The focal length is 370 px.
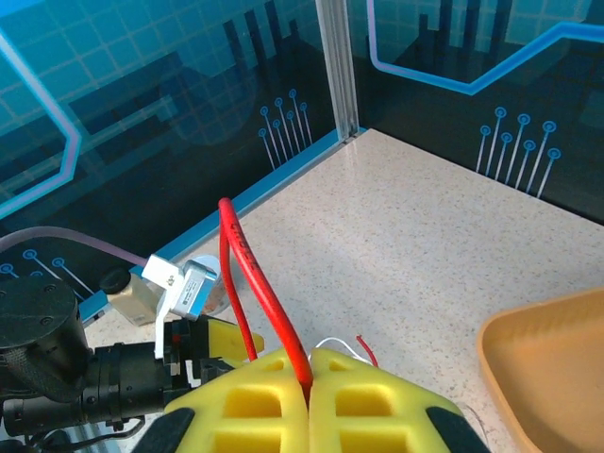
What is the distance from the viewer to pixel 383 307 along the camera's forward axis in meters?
0.525

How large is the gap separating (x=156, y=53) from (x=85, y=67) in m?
0.100

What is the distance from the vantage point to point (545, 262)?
1.705ft

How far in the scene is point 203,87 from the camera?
0.615 m

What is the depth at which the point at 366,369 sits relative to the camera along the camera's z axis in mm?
77

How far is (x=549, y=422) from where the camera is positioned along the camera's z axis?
1.279 feet

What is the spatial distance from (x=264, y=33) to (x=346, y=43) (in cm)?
17.9

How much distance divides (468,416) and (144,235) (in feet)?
1.912

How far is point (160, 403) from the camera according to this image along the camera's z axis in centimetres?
28.1

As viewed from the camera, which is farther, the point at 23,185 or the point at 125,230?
the point at 125,230

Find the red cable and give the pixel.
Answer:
[247,260]

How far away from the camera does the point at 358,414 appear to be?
7.2cm

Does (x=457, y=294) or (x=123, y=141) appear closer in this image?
(x=457, y=294)

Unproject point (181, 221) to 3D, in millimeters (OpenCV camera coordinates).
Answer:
(-236, -17, 716)

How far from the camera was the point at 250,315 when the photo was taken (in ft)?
1.834

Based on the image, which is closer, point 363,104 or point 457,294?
point 457,294

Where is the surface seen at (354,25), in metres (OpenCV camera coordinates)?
(0.097, -0.390, 0.698)

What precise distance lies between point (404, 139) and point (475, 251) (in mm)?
311
